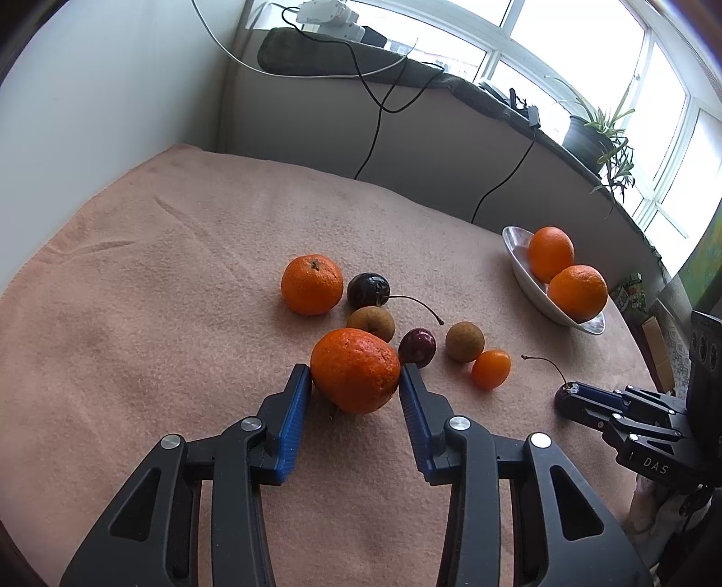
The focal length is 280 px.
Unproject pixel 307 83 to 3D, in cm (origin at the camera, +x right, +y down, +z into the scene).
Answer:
(-7.6, -34.3, 33.7)

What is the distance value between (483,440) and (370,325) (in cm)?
9.4

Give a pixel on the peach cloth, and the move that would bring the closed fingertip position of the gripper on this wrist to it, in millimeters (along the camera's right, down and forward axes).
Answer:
(180, 294), offset (-105, -38, 12)

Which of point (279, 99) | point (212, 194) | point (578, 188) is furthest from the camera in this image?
point (578, 188)

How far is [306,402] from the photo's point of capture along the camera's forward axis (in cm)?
10.4

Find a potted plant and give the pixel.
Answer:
[591, 135]

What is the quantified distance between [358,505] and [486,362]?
4.42 inches

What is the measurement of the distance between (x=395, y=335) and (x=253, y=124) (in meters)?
0.434

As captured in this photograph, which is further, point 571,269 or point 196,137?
point 196,137

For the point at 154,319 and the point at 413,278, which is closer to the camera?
the point at 154,319

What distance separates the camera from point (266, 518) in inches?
3.18

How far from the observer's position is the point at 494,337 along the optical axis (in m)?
0.202

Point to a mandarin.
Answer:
(354, 377)

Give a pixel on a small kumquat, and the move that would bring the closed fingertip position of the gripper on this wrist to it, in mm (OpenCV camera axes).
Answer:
(491,368), offset (85, 8, 23)

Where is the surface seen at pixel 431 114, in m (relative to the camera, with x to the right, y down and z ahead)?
(0.125, -0.302, 0.369)

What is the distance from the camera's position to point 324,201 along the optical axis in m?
0.263

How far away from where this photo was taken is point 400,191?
0.465 metres

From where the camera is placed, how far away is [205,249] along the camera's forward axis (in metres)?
0.173

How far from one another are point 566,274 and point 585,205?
1.471ft

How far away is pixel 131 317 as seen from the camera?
4.67 inches

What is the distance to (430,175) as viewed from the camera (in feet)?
1.457
